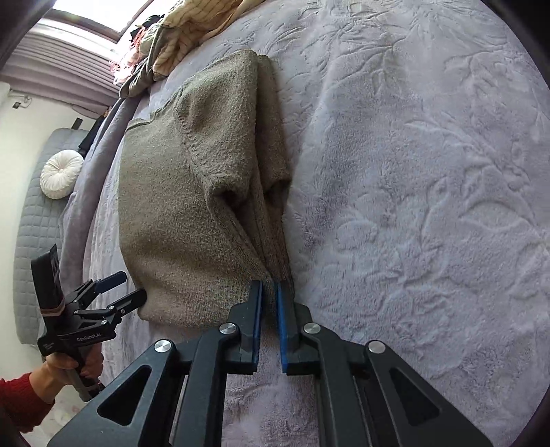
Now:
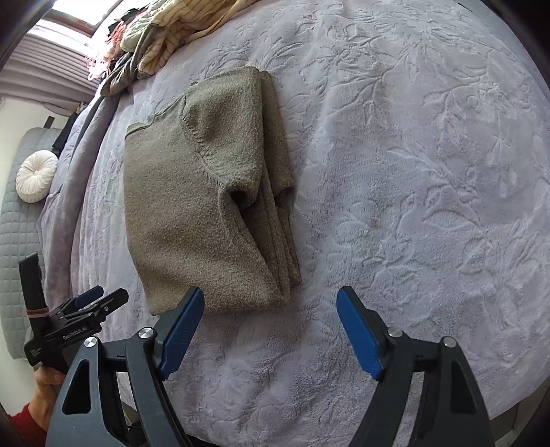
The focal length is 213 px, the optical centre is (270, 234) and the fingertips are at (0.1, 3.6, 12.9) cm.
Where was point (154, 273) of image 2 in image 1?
[145, 277]
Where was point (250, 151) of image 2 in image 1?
[238, 138]
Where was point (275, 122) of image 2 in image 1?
[271, 105]
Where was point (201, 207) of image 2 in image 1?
[185, 207]
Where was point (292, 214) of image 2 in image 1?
[284, 214]
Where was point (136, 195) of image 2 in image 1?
[127, 193]
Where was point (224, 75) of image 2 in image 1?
[220, 62]
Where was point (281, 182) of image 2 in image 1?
[272, 173]
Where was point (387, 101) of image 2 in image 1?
[400, 70]
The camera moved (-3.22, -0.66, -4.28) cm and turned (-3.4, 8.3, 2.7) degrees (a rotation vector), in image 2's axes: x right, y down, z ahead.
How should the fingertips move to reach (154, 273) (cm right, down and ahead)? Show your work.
Same point in image 1: (145, 277)
Lens distortion: too large to triangulate
Estimated depth ≈ 20.7 cm
Right of the camera ≈ -12.8 cm
Down from the camera ≈ 4.3 cm
Offset = (right, down, depth) − fingertips = (-12.8, 4.3, 20.7) − (0.1, 3.6, 12.9) = (-12.9, 0.7, 7.8) cm
Is that point where the fingertips would close? no
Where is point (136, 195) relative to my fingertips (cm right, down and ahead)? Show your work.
Same point in image 1: (127, 193)
Lens distortion: too large to triangulate
Estimated depth ≈ 22.5 cm
Right of the camera ≈ -16.8 cm
Down from the camera ≈ -4.9 cm
Offset = (right, down, depth) − fingertips = (-16.8, -4.9, 22.5) − (0.1, 3.6, 12.9) = (-16.9, -8.5, 9.6) cm
Is that point where the fingertips would close? no
